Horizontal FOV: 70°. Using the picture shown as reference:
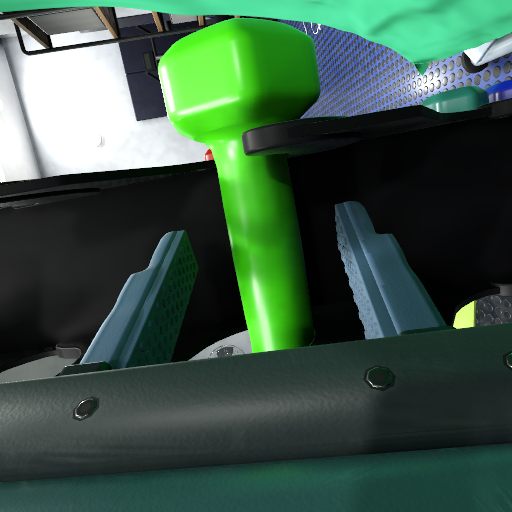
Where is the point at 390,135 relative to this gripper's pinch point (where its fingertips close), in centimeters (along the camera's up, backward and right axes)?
(4.8, -1.4, 5.9)

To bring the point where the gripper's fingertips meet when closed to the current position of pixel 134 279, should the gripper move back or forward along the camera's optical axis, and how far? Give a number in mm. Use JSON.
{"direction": "back", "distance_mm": 29}

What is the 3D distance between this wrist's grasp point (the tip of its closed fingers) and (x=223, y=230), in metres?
0.035

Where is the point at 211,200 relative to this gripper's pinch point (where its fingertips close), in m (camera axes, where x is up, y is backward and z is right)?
(0.020, -0.026, -0.025)

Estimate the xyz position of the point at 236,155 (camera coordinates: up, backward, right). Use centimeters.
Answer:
(3.7, -13.4, -0.7)

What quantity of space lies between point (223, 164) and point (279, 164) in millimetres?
21

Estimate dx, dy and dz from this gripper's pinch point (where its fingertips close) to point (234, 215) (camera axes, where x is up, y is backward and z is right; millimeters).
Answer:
(8, 11, -11)

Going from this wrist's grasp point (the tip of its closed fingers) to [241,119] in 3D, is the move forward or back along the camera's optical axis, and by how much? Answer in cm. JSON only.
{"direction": "back", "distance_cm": 3.0}

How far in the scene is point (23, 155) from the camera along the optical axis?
386.9cm

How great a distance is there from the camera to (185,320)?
19.3 cm

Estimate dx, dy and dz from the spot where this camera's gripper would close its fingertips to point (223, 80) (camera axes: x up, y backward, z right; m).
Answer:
(0.048, 0.038, -0.013)

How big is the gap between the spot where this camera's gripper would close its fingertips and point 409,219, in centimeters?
7.4

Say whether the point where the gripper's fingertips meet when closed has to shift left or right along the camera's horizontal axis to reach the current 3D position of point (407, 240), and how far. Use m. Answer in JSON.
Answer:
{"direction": "right", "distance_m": 0.071}

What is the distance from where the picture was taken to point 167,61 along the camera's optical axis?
0.121m

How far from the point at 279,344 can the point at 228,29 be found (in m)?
0.113

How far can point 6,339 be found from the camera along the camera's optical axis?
0.203m

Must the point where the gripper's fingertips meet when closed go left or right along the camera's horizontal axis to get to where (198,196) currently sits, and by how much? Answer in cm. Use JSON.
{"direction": "left", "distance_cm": 3.1}

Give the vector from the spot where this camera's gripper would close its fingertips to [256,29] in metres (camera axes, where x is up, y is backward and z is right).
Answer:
(0.063, 0.039, -0.003)

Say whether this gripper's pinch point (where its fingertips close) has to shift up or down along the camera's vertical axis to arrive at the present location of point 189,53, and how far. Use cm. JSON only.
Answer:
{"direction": "up", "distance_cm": 5.8}
